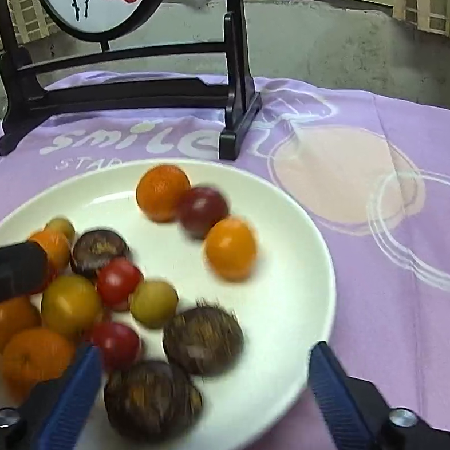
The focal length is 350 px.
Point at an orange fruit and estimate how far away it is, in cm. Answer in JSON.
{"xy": [161, 187], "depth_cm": 26.2}
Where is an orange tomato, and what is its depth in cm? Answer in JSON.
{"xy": [231, 249], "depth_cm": 20.7}
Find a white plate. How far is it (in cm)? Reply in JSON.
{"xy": [285, 306], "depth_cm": 20.5}
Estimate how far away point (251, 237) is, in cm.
21.1
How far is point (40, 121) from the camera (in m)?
0.501
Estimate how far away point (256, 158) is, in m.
0.343
